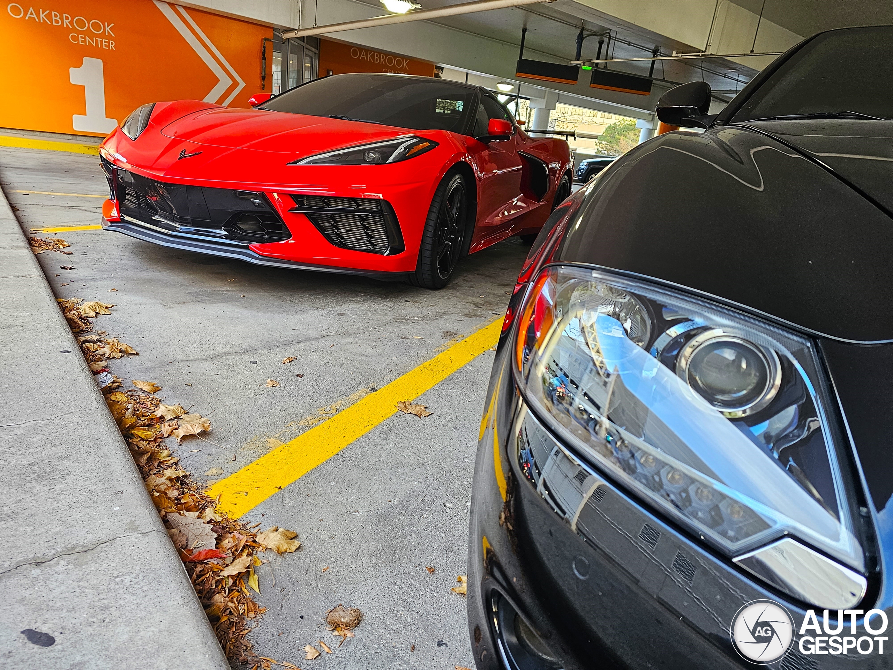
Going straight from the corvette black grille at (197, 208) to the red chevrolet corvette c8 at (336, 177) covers 3 feet.
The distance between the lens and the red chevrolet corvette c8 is 14 feet.
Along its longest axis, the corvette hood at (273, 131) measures 5 feet.
